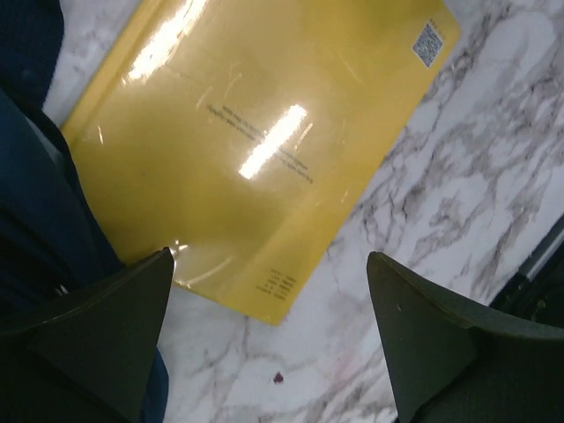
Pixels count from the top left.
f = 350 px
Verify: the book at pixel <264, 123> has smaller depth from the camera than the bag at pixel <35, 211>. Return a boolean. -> false
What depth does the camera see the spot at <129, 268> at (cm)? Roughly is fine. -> 12cm
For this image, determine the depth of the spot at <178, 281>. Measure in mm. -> 183mm
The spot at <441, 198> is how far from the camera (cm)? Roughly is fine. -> 26cm
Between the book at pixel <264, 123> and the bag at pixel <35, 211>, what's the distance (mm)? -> 105mm
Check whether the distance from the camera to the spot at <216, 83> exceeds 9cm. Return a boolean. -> true
